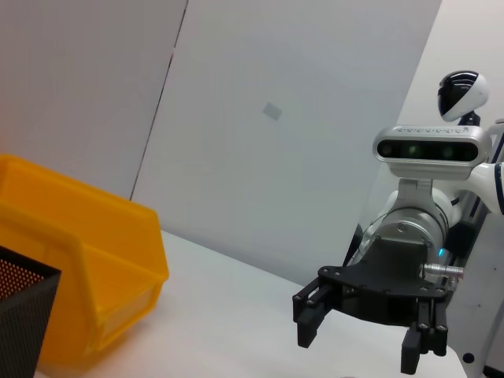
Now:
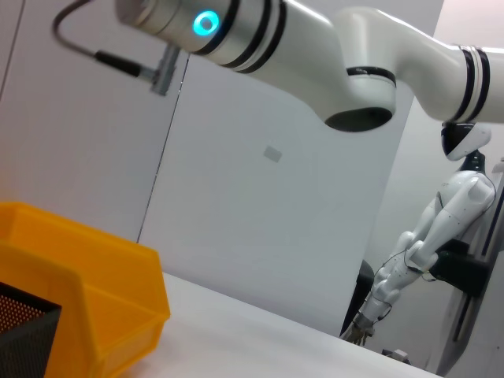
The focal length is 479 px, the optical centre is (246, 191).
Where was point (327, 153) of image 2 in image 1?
[328, 113]
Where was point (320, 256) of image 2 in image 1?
[316, 217]
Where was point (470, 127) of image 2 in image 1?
[468, 87]
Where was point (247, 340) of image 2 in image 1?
[243, 299]
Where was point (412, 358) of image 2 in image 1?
hidden
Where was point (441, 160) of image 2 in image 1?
[437, 120]
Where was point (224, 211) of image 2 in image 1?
[220, 169]
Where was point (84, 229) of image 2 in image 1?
[80, 187]
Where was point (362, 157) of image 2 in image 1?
[364, 118]
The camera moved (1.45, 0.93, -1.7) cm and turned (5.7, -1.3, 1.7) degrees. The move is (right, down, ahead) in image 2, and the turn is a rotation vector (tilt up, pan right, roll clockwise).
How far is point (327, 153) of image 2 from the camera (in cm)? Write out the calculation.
In image 1: (328, 113)
Lens distortion: small
With the camera's turn undone = (328, 113) rotated by (-5.7, 1.3, -1.7) degrees = (337, 159)
Shift in x = 337 - 327 = 10 px
Pixels from centre = 337 - 246 = 91 px
Depth = (focal length * move right - pixels from centre * move ahead) / shift = (479 * 1.45 - 91 * (-1.7)) / 10 = (694.55 - (-154.7)) / 10 = 849.25 / 10 = 84.9 cm
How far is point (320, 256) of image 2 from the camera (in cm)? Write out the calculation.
In image 1: (316, 217)
Lens distortion: small
With the camera's turn undone = (316, 217) rotated by (-5.7, 1.3, -1.7) degrees = (329, 263)
Shift in x = 329 - 320 = 9 px, too small to triangulate
Depth: about 85.8 cm
